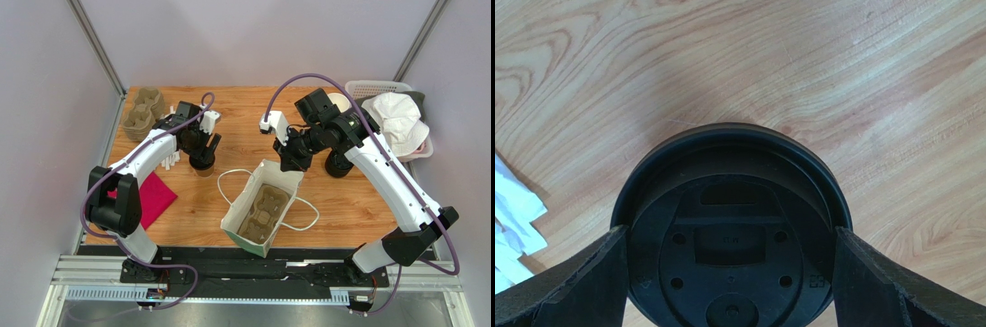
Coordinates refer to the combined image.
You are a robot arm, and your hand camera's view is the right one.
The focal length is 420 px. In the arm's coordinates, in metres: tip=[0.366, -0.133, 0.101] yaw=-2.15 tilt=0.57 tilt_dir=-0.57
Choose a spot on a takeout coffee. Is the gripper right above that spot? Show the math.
Takeout coffee: pixel (730, 233)
Going straight down, the gripper lands at: (731, 241)
Offset right in the picture: about -0.001 m
Offset up in the picture: about 0.007 m
Picture right, in the arm's axes = (cos(yaw), sin(yaw)) = (cos(-2.15), sin(-2.15)) = (-0.547, -0.837)
Picture up, in the arm's axes = (-sin(yaw), cos(yaw)) = (0.837, -0.547)
Move = offset right * picture right + offset up * picture up = -0.001 * (-0.547, -0.837) + 0.007 * (0.837, -0.547) = (0.006, -0.003) m
New position = tip + move = (0.366, -0.133) + (0.006, -0.003) = (0.372, -0.136) m
Distance to move = sqrt(0.006^2 + (-0.003)^2) = 0.007 m
Lined up (within 0.02 m)? 0.007 < 0.02, so yes
